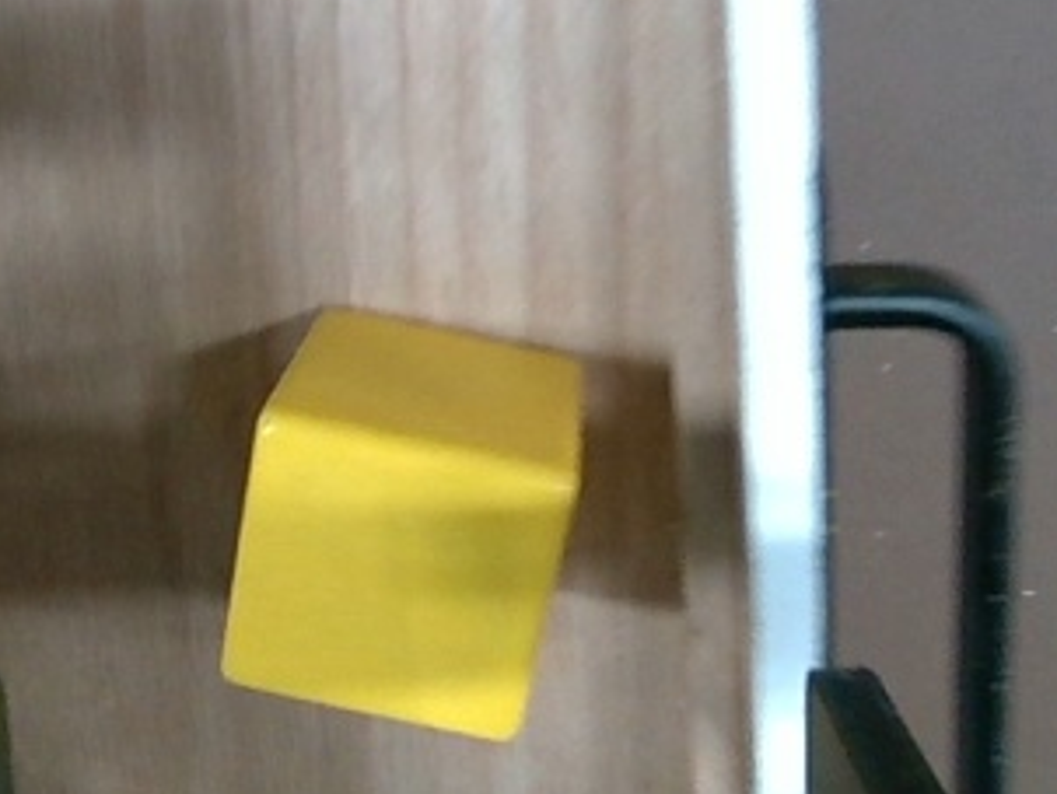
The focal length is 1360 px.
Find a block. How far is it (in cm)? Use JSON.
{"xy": [407, 519], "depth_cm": 20.1}
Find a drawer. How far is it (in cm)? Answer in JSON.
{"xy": [421, 145], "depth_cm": 23.3}
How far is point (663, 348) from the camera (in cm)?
23.5
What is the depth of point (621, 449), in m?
0.241
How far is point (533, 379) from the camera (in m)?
0.226
